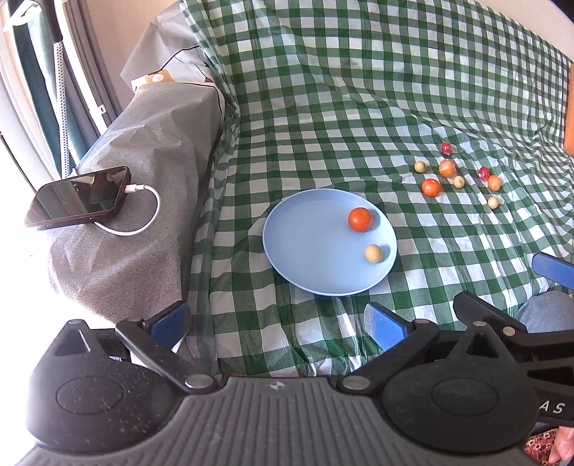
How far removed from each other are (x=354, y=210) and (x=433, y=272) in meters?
0.16

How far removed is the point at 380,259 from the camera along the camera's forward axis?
0.36 metres

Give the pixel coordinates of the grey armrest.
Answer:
[143, 151]

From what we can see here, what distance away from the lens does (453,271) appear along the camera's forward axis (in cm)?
35.3

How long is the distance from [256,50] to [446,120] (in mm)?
555

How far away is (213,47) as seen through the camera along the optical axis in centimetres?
51.6

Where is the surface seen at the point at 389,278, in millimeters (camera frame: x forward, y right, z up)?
(362, 160, -57)

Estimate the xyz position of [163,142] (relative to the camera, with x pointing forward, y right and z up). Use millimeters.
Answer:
(354, -172, 144)

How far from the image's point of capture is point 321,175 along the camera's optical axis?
506 mm

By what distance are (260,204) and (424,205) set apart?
12.07 inches

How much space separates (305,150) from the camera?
0.56 metres

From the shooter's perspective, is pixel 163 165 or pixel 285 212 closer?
pixel 163 165

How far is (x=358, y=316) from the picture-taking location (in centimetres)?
32.9

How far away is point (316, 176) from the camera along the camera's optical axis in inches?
19.85

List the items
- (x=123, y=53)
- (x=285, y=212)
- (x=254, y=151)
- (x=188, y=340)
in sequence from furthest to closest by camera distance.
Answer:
(x=123, y=53)
(x=254, y=151)
(x=285, y=212)
(x=188, y=340)

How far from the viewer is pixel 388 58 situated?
553mm

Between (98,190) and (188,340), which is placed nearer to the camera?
(98,190)

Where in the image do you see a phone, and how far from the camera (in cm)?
[77, 197], 24.7 cm

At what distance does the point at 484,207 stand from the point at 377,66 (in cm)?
45.0
